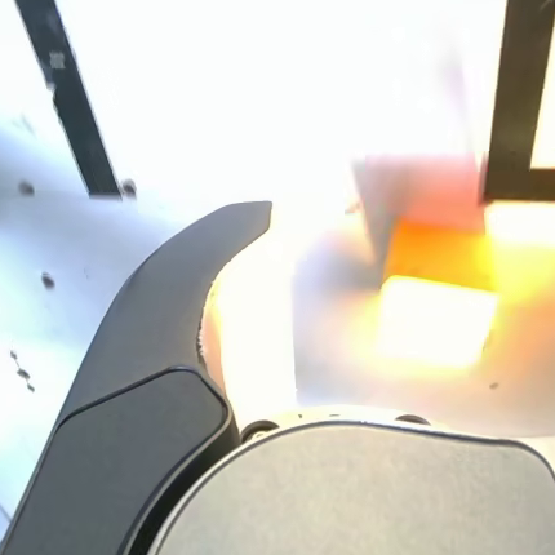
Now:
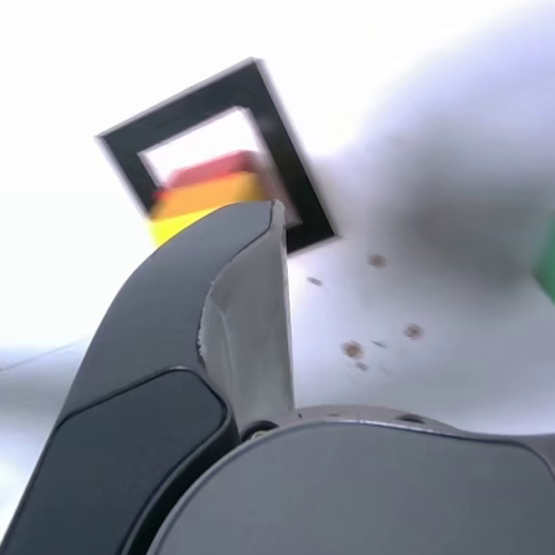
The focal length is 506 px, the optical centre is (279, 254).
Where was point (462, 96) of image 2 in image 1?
out of view
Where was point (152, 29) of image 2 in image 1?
out of view
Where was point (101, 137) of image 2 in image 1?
out of view
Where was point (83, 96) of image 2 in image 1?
out of view
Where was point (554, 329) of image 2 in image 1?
out of view
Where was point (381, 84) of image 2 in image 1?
out of view
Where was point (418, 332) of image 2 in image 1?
out of view
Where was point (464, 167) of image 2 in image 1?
out of view
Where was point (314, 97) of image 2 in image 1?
out of view
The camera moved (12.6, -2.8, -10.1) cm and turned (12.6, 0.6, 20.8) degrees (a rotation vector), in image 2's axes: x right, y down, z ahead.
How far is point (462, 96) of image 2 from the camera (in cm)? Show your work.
Match in image 1: out of view, so can't triangulate
Depth ≈ 24.7 cm
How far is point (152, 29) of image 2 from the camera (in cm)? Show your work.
Match in image 1: out of view, so can't triangulate
Depth ≈ 24.4 cm
